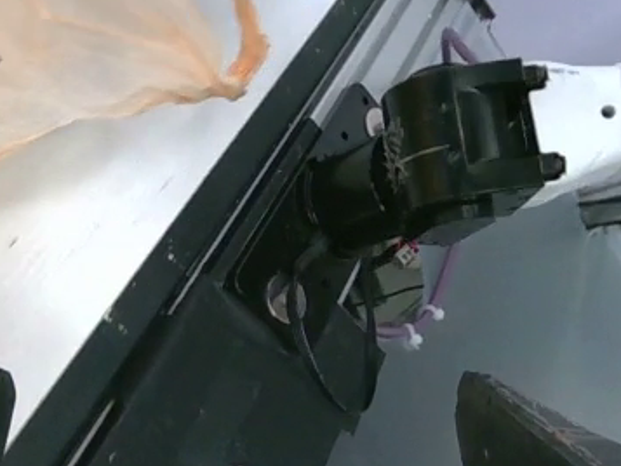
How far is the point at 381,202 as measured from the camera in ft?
1.417

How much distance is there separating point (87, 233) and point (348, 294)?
0.179 meters

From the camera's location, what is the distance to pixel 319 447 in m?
0.437

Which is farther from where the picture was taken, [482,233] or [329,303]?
[482,233]

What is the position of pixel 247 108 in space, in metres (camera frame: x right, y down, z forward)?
(-0.040, -0.076, 0.472)

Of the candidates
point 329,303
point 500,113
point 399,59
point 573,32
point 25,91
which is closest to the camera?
point 25,91

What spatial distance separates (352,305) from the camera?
48.6cm

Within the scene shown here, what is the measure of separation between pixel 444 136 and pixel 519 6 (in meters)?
0.363

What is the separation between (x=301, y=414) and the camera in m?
0.435

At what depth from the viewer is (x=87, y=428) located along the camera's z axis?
347mm

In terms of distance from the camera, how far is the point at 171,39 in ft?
1.001

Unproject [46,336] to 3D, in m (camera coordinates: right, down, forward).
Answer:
(-0.124, 0.049, 0.343)

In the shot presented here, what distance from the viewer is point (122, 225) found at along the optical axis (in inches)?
15.31

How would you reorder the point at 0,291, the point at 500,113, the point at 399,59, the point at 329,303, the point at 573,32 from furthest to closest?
the point at 573,32 > the point at 399,59 > the point at 329,303 > the point at 500,113 > the point at 0,291

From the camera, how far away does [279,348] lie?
436 mm

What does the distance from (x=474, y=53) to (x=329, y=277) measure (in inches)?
11.77

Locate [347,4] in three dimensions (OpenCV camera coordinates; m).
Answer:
(0.025, -0.166, 0.568)

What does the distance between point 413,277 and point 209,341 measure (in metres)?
0.182

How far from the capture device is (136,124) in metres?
0.411

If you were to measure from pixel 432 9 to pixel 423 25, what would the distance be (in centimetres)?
2.3

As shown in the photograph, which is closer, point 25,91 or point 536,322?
point 25,91

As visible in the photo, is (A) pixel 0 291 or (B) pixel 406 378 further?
(B) pixel 406 378

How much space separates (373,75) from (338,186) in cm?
14.8
